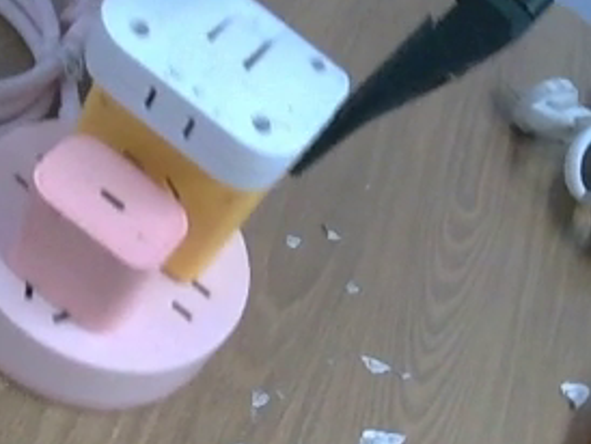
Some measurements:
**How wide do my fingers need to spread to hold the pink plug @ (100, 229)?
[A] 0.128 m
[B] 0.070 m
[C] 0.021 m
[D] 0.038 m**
[D] 0.038 m

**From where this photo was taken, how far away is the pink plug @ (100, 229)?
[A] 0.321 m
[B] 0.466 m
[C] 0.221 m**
[C] 0.221 m

